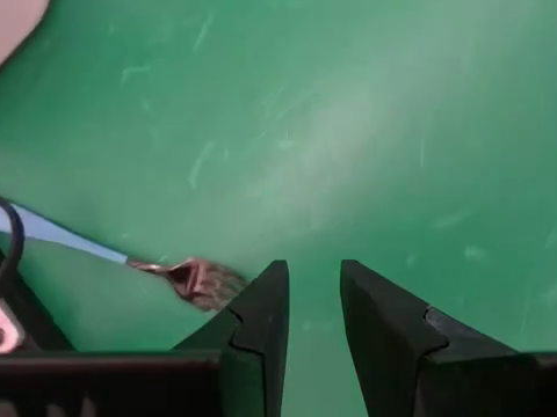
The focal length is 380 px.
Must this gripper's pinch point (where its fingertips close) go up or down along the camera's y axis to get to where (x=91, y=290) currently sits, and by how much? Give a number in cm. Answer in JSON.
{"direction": "down", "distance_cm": 2.4}

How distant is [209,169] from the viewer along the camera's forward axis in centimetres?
19.0

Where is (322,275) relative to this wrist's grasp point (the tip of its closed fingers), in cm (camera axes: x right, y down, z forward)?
(1.0, 1.1, 6.5)

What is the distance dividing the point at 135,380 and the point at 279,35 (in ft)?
0.598

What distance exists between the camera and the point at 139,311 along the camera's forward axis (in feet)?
0.633

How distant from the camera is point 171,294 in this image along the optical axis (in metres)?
0.189

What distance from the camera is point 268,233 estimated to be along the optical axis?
0.181 meters

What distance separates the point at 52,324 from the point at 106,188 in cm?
7.7

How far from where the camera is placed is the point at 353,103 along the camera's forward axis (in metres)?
0.176

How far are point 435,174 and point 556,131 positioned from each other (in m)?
0.051

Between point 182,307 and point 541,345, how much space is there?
6.33 inches

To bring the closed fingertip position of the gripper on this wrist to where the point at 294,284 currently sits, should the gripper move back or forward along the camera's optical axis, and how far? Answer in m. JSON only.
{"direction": "forward", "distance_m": 0.067}

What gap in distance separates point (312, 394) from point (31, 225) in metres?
0.174

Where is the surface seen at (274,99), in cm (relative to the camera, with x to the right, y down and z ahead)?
(-0.2, -5.4, 18.4)

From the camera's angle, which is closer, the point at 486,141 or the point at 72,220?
the point at 486,141

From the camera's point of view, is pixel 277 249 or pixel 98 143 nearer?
pixel 277 249

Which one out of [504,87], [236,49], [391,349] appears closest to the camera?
[391,349]

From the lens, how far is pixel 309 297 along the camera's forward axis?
175mm

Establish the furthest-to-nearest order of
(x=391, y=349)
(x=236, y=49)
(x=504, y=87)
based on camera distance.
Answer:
(x=236, y=49)
(x=504, y=87)
(x=391, y=349)

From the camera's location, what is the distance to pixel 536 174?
0.157 metres

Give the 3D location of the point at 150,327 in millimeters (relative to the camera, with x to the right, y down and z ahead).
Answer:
(-65, 61, 191)

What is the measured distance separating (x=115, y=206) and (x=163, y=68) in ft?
0.254

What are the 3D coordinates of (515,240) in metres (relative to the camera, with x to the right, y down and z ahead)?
(0.101, 0.014, 0.158)

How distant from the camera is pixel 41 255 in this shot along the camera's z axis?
0.682 ft

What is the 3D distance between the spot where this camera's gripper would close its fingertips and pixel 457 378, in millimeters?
62

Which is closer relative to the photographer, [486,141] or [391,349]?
[391,349]

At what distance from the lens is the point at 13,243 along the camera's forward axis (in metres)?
0.195
